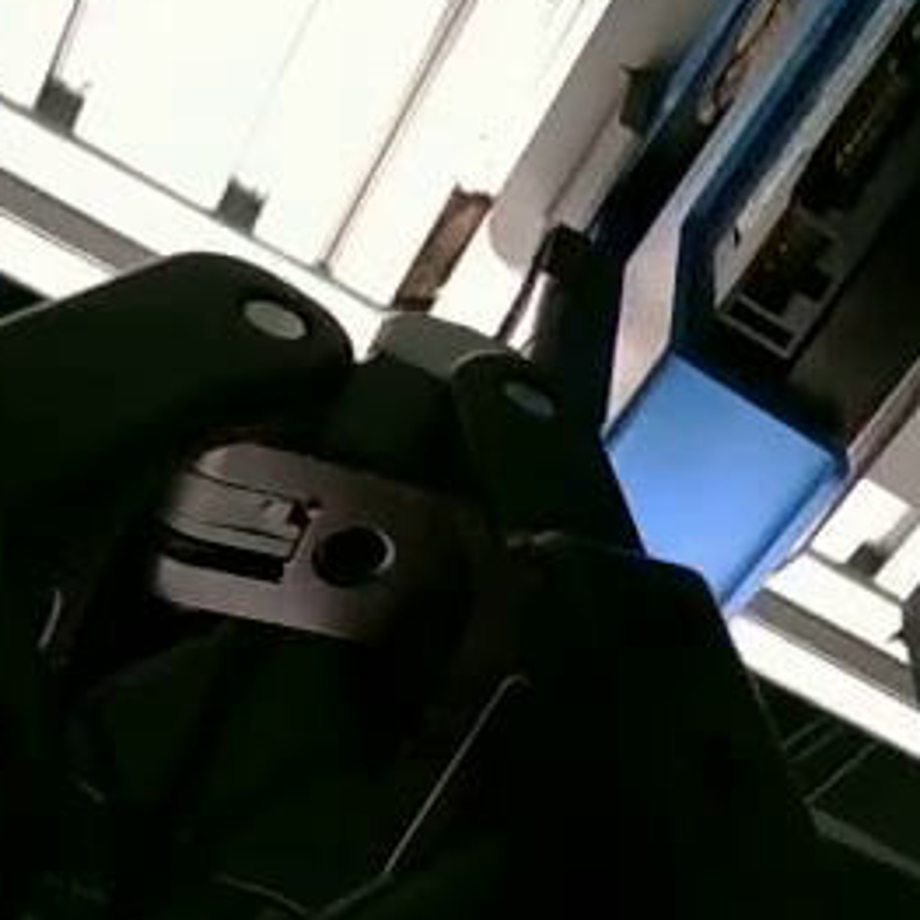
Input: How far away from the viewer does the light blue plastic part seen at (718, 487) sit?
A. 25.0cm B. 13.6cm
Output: B. 13.6cm
